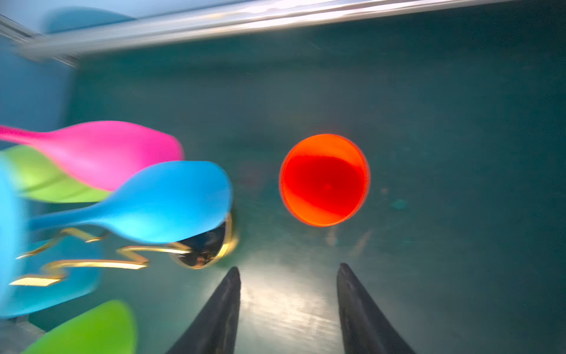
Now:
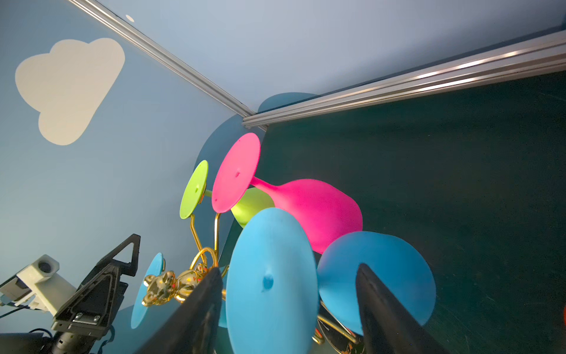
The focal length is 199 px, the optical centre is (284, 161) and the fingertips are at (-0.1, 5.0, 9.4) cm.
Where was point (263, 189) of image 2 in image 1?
[15, 138]
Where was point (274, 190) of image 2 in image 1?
[39, 137]
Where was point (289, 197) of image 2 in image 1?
[68, 143]
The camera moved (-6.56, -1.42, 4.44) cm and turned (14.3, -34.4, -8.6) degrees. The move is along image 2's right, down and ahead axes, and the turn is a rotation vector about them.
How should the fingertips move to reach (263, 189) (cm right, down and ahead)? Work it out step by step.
In image 1: (15, 138)
Lens distortion: small
Without the rotation = (15, 138) rotated by (-14.3, 34.4, 8.6) degrees = (217, 170)
Disparity in x = 217 - 263 = -46 px
Pixels from centre = 217 - 284 = -67 px
Depth = (focal length * move right - pixels from centre * move ahead) / disparity = (199 * (-6.56) - (-67) * 4.44) / (-46) = (-1305.44 - (-297.48)) / (-46) = -1007.96 / (-46) = 21.9 cm
Right of the camera ~ -2.4 cm
Down from the camera ~ 2.9 cm
From the fingertips = (right, down, depth) - fingertips = (-2.4, 2.9, 21.9) - (-0.1, 5.0, 9.4) = (-2.3, -2.1, 12.5) cm
Would closing now pinch that exact spot? no
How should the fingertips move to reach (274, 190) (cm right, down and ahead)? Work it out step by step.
In image 1: (39, 137)
Lens distortion: small
Without the rotation = (39, 137) rotated by (-14.3, 34.4, 8.6) degrees = (227, 171)
Disparity in x = 227 - 274 = -47 px
Pixels from centre = 227 - 284 = -57 px
Depth = (focal length * move right - pixels from centre * move ahead) / disparity = (199 * (-6.56) - (-57) * 4.44) / (-47) = (-1305.44 - (-253.08)) / (-47) = -1052.36 / (-47) = 22.4 cm
Right of the camera ~ -1.2 cm
Down from the camera ~ 3.0 cm
From the fingertips = (right, down, depth) - fingertips = (-1.2, 3.0, 22.4) - (-0.1, 5.0, 9.4) = (-1.1, -2.0, 13.0) cm
Would closing now pinch that exact spot? no
